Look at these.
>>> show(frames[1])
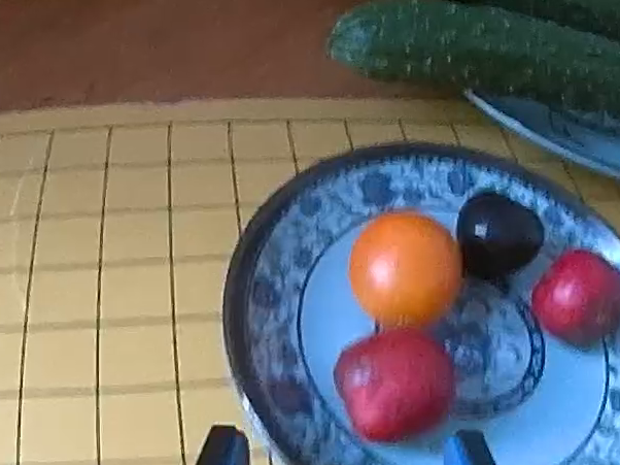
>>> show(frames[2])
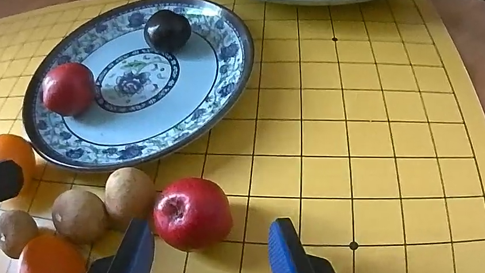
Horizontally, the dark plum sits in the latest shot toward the left.
